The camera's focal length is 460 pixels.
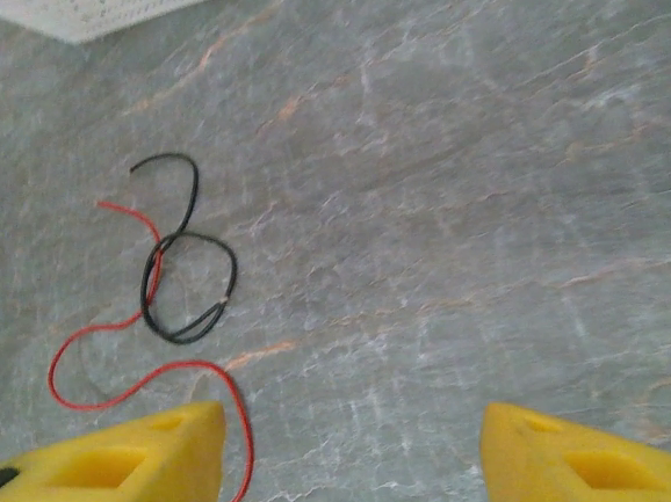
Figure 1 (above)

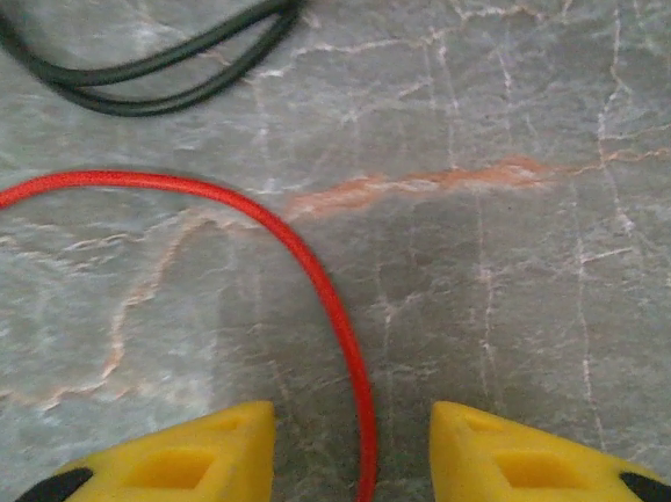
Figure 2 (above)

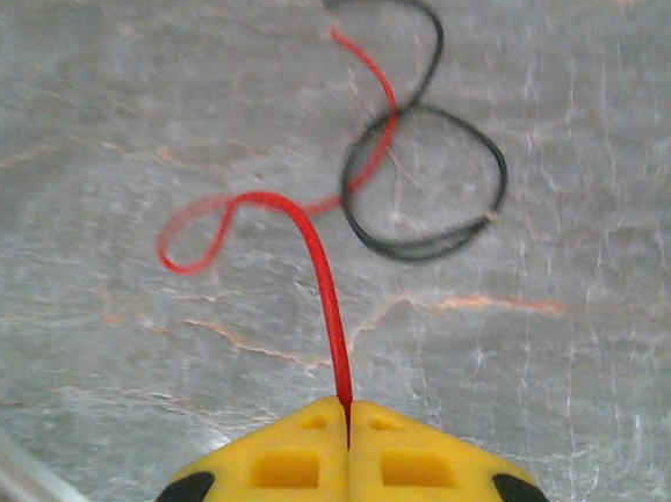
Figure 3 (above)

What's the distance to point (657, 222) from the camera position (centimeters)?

around 19.7 cm

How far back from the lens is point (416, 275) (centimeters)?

around 22.1 cm

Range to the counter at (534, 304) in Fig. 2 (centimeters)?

around 8.9 cm

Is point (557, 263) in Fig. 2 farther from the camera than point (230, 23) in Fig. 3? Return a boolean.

false

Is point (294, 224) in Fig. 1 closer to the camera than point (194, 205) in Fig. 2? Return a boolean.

false

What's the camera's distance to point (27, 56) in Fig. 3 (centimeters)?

around 33.5 cm

